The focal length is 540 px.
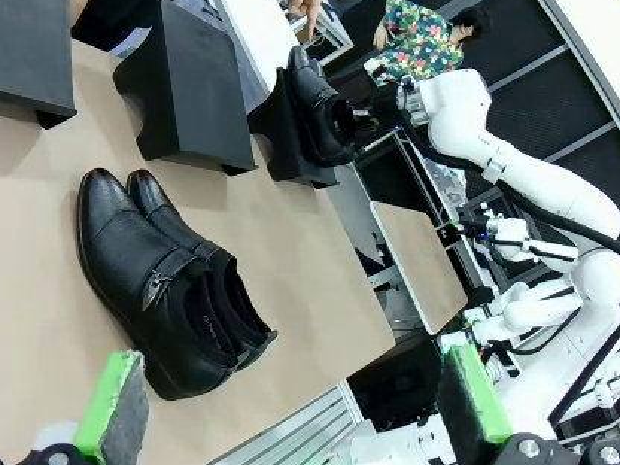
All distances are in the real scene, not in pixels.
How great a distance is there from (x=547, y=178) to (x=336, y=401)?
64.7 cm

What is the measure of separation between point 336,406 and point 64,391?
79.1 cm

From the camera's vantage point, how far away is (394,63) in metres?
3.281

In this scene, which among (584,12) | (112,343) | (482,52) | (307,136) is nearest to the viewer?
(112,343)

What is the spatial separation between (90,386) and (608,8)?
510.2cm

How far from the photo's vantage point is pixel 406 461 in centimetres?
103.6

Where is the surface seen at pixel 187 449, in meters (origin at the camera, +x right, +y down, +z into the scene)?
(-0.129, 0.232, 0.535)

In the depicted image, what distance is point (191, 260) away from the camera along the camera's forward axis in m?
0.547

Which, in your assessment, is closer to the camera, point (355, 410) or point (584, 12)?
point (355, 410)

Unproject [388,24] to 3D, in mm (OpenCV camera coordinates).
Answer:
(516, -1349, 3321)

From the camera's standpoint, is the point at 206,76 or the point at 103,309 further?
the point at 206,76

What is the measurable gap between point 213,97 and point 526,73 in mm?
4698

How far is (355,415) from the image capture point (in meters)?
1.211

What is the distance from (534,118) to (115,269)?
4.934 m

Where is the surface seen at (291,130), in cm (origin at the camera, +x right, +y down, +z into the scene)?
(-3.8, -20.9, 109.3)

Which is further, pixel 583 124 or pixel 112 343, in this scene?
pixel 583 124

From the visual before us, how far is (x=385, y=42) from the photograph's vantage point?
10.966 feet

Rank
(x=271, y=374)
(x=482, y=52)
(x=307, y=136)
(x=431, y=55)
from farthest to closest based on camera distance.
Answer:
(x=482, y=52)
(x=431, y=55)
(x=307, y=136)
(x=271, y=374)

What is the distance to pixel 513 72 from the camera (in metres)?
4.786

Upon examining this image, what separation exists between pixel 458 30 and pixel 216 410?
10.676 feet

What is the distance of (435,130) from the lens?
0.969 metres

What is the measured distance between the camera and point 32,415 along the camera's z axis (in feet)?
1.297

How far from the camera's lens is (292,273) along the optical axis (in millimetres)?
973
